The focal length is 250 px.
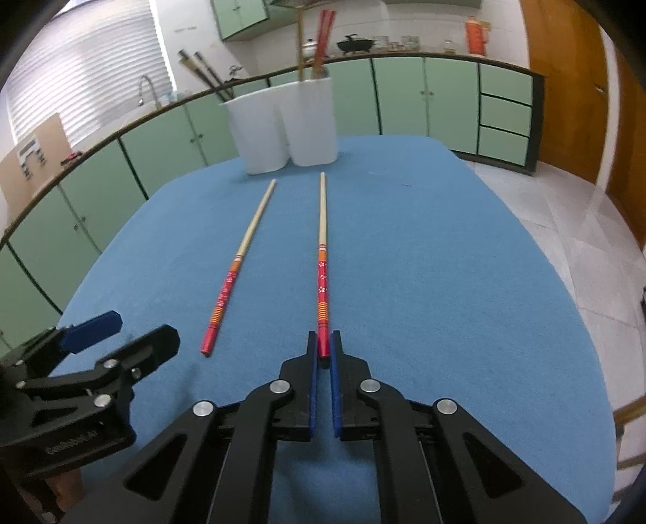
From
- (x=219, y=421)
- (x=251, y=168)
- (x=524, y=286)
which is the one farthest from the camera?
(x=251, y=168)

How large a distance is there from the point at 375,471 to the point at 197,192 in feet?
1.356

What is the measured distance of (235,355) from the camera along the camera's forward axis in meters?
0.135

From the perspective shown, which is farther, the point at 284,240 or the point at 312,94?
the point at 312,94

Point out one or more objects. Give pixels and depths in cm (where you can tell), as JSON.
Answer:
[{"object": "white two-part holder", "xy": [283, 125], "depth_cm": 28.9}, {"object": "tiled floor", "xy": [586, 226]}]

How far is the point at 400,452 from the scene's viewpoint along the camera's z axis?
47mm

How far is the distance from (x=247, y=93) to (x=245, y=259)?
6.640ft

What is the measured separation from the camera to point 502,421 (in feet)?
0.260

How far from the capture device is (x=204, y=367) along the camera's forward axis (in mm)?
131

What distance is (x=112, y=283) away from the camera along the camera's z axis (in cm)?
22.3

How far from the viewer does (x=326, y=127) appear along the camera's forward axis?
28.1 centimetres

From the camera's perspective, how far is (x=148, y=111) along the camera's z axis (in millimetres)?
1236

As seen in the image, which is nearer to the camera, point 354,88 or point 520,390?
point 520,390

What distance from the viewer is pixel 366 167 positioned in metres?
0.286

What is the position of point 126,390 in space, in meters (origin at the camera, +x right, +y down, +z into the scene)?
(-0.080, 0.047, 0.069)

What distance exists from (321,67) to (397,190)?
17.5 centimetres

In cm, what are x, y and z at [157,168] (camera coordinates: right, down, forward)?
(-99.3, -63.9, 114.6)

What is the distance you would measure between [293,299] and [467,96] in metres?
1.755
